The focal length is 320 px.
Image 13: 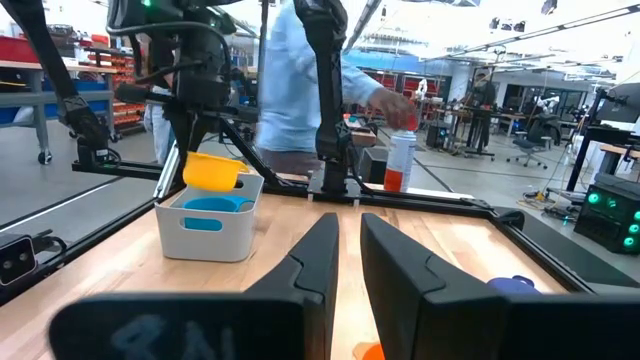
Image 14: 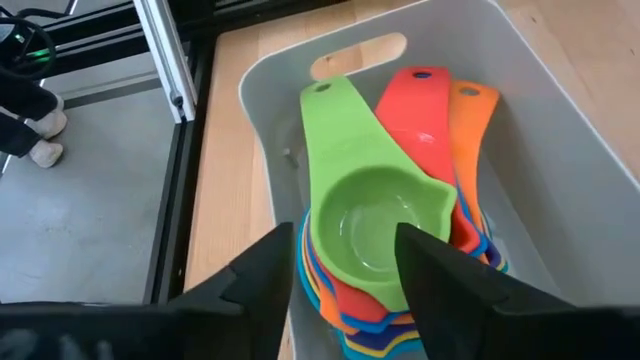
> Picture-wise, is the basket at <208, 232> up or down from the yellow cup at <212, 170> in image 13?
down
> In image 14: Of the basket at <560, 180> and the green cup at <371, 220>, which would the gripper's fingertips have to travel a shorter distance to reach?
the green cup
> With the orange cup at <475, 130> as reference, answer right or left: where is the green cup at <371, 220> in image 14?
left
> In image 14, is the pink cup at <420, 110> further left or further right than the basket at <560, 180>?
left
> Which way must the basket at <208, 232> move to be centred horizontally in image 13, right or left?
right
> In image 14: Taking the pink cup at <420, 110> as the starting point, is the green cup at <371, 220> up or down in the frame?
down
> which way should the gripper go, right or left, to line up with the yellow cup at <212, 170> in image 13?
left
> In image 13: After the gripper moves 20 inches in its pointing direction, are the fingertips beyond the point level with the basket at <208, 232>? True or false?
true
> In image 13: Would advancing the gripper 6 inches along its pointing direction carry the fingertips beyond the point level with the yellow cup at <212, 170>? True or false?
false
